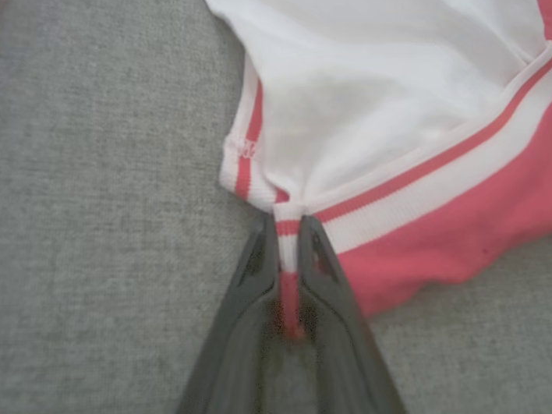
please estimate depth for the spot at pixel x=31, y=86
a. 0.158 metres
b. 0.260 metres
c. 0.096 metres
c. 0.096 metres
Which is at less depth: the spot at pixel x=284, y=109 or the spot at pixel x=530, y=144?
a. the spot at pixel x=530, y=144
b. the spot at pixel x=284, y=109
b. the spot at pixel x=284, y=109
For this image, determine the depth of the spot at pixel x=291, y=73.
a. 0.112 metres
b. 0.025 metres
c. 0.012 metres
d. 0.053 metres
a. 0.112 metres
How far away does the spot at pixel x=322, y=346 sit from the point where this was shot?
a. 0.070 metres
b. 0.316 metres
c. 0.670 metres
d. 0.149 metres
a. 0.070 metres
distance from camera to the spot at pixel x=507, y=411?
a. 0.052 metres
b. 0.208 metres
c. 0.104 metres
c. 0.104 metres
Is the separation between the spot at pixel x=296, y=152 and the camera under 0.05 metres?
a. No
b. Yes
a. No
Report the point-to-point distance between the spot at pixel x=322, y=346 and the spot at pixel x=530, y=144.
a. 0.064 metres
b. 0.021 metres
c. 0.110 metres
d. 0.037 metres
c. 0.110 metres
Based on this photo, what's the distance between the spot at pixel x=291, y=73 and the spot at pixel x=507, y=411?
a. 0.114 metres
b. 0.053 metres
a. 0.114 metres
